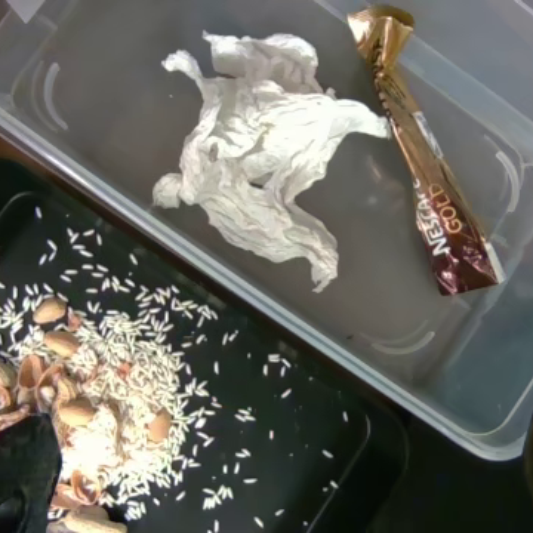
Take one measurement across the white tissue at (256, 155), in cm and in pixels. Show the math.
True size ≈ 11.3 cm
Endpoints: (217, 228), (314, 50)
Size in the image = sqrt((314 - 217)^2 + (228 - 50)^2) = 203 px
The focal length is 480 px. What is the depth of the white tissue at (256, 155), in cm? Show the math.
Distance = focal length * true size / size in the image = 480 * 11.3 / 203 = 26.7 cm
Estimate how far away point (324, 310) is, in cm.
28.5
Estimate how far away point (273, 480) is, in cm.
27.9
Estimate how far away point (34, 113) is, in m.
0.273
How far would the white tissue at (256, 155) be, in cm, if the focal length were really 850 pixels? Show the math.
Distance = focal length * true size / size in the image = 850 * 11.3 / 203 = 47.3 cm
